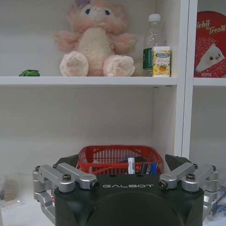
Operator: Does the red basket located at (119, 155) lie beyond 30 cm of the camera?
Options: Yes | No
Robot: Yes
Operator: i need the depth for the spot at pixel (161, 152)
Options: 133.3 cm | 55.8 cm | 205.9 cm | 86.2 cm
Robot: 55.8 cm
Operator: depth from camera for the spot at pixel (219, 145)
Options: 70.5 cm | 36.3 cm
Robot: 70.5 cm
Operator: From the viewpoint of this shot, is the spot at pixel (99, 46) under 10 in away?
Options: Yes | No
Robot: No
